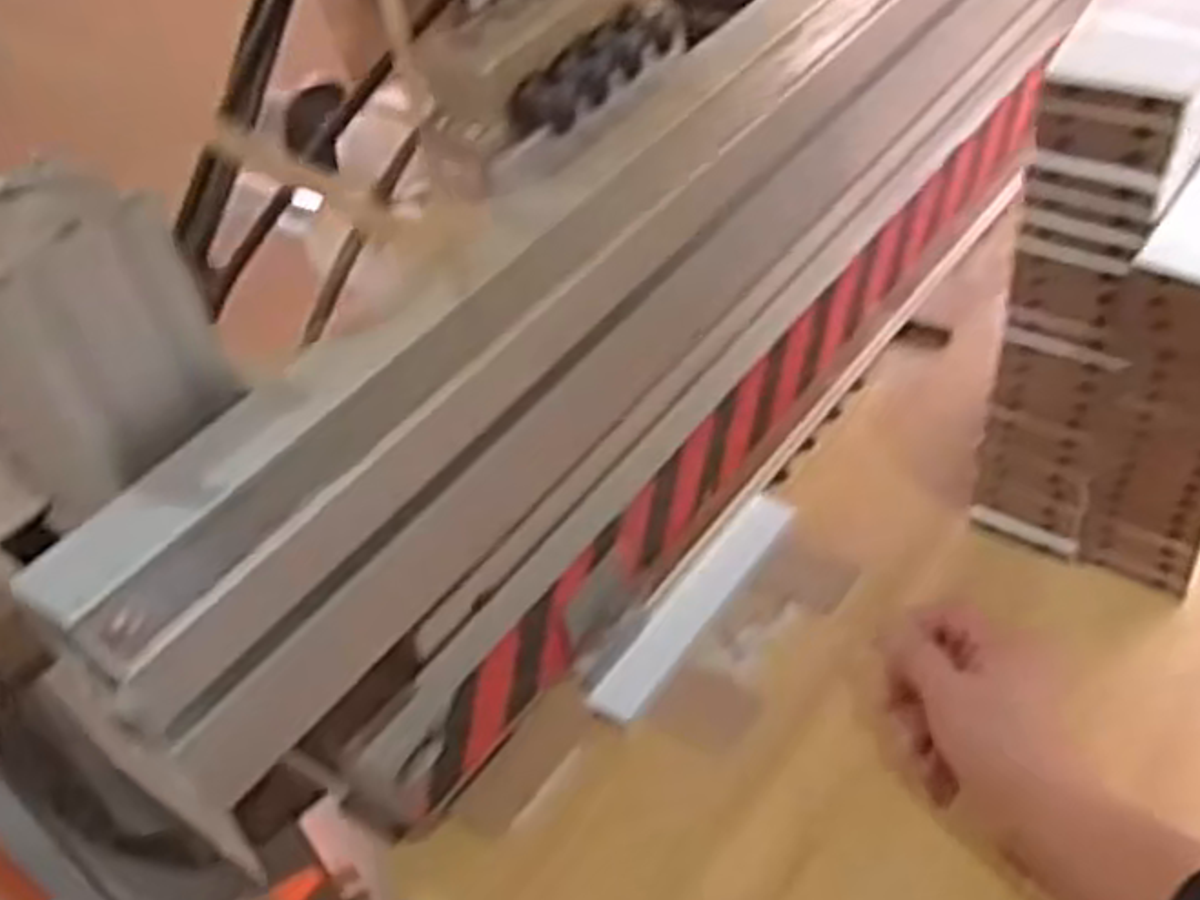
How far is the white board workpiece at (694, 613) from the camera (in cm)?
67.5
